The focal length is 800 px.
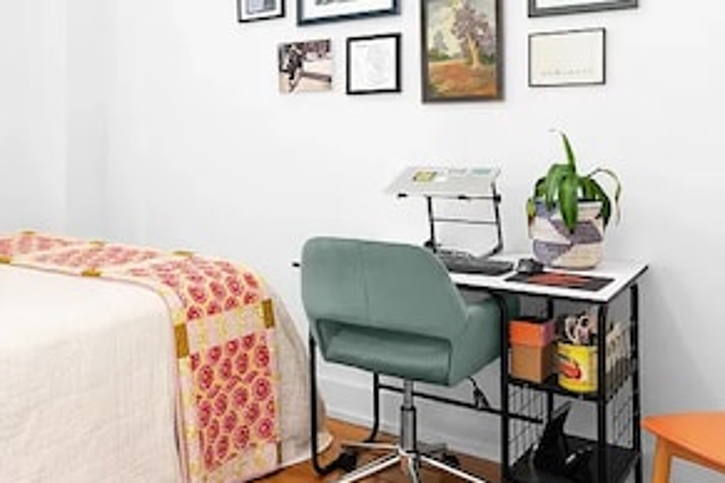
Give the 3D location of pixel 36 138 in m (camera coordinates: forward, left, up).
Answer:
(3.56, 1.53, 0.48)

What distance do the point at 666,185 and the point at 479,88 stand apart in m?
0.65

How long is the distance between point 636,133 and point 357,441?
142 cm

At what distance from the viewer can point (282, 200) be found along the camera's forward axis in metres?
3.22

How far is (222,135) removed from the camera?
332 centimetres

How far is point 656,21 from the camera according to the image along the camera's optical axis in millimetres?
2463

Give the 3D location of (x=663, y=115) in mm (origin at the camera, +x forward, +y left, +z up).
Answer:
(2488, -876, 382)

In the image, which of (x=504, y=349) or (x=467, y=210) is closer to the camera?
(x=504, y=349)

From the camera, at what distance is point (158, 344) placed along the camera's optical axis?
223cm

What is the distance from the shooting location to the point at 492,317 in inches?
91.2

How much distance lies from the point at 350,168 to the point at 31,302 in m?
1.34

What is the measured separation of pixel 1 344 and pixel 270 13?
181 cm

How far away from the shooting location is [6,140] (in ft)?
11.2

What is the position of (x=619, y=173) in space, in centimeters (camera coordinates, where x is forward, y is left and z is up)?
(257, -77, 22)

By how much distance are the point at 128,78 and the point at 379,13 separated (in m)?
1.33

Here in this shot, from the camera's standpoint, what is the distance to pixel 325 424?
117 inches

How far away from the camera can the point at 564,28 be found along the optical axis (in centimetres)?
259

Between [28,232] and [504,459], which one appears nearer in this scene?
[504,459]

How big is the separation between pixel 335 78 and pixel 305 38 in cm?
21

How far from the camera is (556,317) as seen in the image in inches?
96.3

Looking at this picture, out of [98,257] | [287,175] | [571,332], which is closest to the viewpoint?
[571,332]

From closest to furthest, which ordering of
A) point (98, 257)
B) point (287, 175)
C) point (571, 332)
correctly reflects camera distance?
point (571, 332) → point (98, 257) → point (287, 175)
